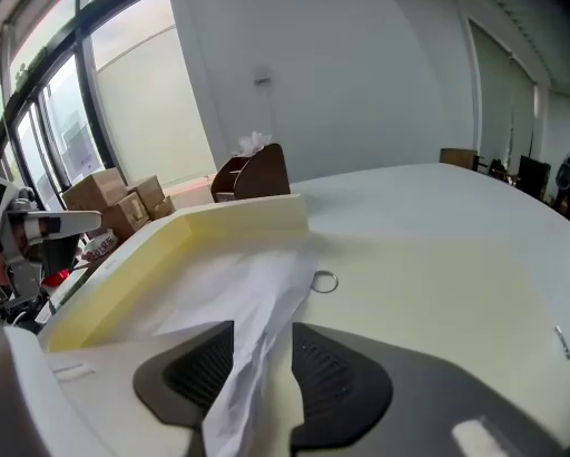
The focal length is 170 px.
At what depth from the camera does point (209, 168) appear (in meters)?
1.204

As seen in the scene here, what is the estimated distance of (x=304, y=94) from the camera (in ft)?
2.651

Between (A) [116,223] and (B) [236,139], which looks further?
(B) [236,139]

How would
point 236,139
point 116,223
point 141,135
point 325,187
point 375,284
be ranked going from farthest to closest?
point 141,135 > point 236,139 > point 116,223 > point 325,187 > point 375,284

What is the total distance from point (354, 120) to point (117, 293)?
4.078ft

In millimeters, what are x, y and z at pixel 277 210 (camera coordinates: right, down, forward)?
(-9, -24, 219)

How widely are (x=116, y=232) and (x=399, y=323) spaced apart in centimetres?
100.0

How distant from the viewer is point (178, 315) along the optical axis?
0.142 m

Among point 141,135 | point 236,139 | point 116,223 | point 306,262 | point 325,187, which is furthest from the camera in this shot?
point 141,135

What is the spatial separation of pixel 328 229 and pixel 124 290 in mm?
300

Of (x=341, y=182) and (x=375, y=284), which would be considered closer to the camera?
(x=375, y=284)

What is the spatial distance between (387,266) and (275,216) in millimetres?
146

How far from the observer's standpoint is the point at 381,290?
13.9cm

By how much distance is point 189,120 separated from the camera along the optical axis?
100.2cm

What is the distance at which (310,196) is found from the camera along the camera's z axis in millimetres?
376

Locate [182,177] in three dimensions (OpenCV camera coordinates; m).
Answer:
(-0.823, -0.428, 1.194)

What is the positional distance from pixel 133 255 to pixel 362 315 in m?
0.272

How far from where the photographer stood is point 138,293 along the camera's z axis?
0.559 ft

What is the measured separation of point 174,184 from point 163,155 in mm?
254

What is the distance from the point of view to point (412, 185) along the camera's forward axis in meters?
0.352

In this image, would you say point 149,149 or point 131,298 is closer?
point 131,298

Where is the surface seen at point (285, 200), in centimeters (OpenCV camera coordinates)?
(0.1, -3.6, 21.1)

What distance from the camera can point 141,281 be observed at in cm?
18.1
